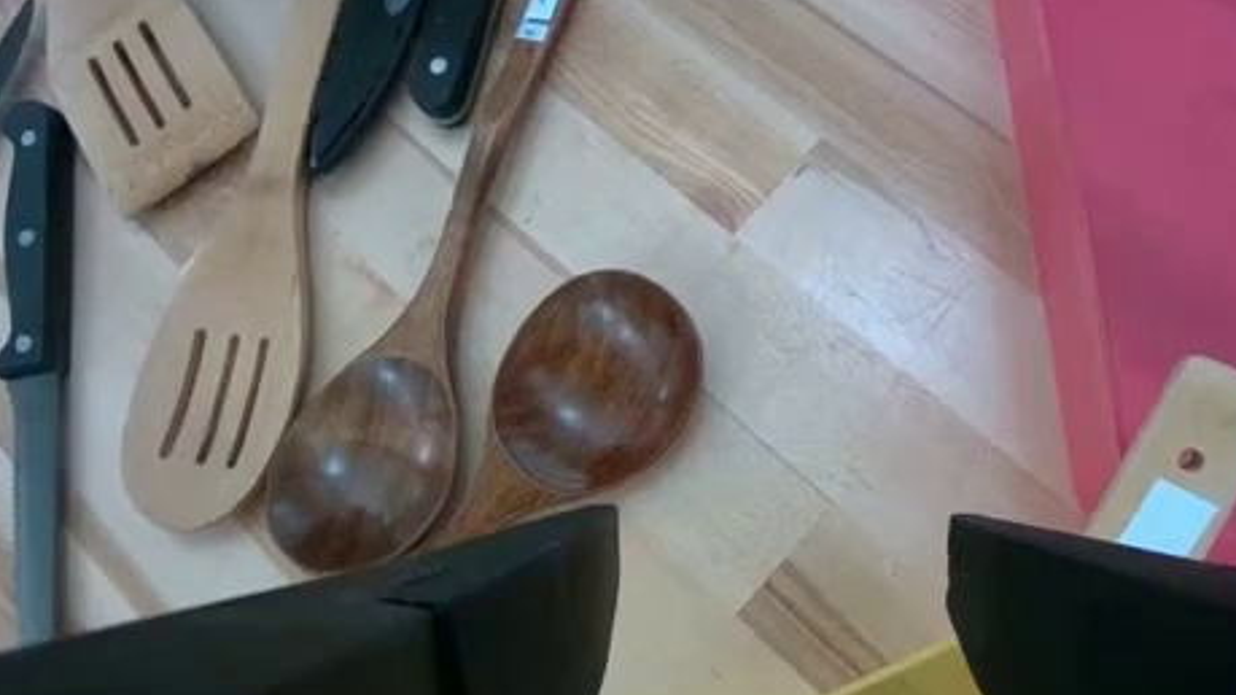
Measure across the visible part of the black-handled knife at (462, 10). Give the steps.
Physical size ≈ 2.5 cm
Edges: (430, 1), (497, 21)
Size in the image = √((497 − 430)² + (21 − 1)²) = 70 px
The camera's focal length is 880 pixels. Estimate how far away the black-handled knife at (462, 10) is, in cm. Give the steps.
Depth = focal length × physical size / size in the image = 880 × 2.5 / 70 = 31.4 cm
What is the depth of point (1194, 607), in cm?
6.6
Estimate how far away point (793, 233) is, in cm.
27.8
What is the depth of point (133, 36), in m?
0.33
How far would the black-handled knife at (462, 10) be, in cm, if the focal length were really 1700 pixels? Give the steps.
Depth = focal length × physical size / size in the image = 1700 × 2.5 / 70 = 60.7 cm
